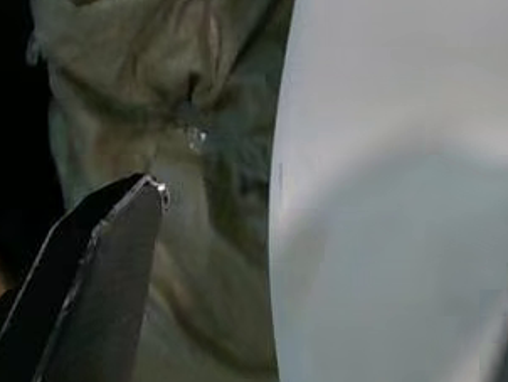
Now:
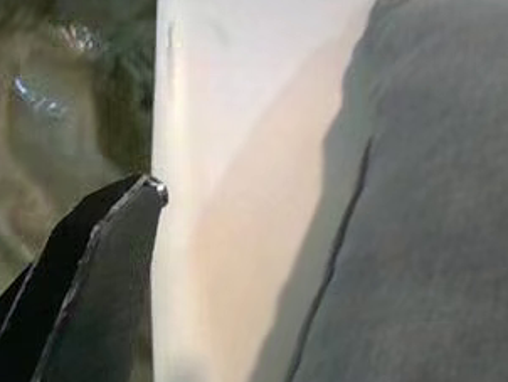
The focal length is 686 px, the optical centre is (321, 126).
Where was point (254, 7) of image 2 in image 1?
[333, 149]
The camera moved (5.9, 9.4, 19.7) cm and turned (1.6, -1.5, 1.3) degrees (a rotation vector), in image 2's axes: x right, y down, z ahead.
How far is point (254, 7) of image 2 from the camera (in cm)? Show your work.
Same point in image 1: (333, 149)
Lens distortion: small
With the camera's turn undone = (333, 149) rotated by (-1.6, 1.5, -1.3) degrees = (352, 168)
Shift in y = 168 − 7 = 161 px
Pixels from centre = 168 − 126 = 42 px
Depth = (focal length × move down − pixels from centre × move ahead) ÷ shift = (686 × 9.4 − 42 × 19.7) ÷ 161 = (6448.4 − 827.4) ÷ 161 = 5621 ÷ 161 = 34.9 cm
